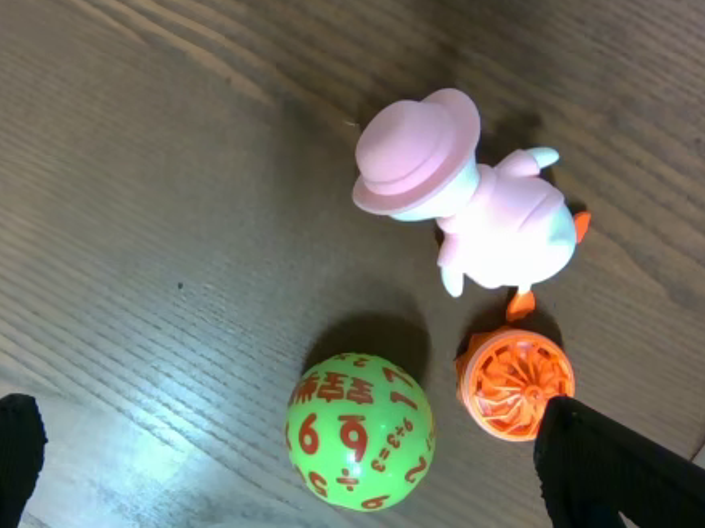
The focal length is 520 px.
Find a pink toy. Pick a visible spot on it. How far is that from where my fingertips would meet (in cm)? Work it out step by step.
Where the fingertips would meet: at (272, 423), depth ≈ 9.5 cm
Pink toy: at (513, 231), depth ≈ 22.2 cm
Forward = object depth - fingertip depth = 22.2 - 9.5 = 12.7 cm
Right of the fingertips ≈ 10.1 cm
Down from the fingertips ≈ -3.7 cm
Distance = √(forward² + right² + down²) = √(12.7² + 10.1² + (-3.7)²) = 16.6 cm
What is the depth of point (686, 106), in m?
0.264
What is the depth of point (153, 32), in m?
0.270
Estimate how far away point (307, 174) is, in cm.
26.8
